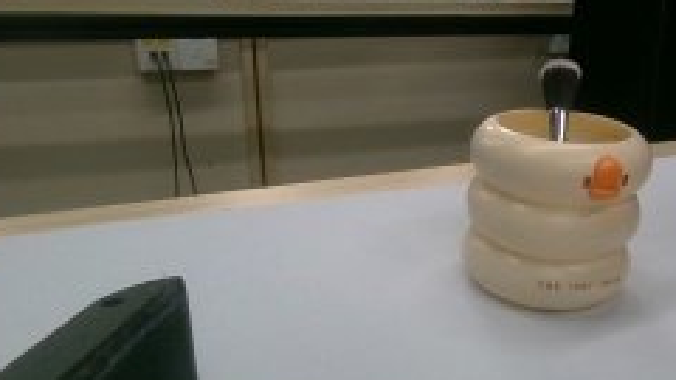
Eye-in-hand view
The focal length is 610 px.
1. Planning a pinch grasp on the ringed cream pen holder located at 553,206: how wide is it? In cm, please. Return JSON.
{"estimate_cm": 9.4}
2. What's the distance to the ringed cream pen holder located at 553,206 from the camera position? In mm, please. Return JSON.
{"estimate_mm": 322}
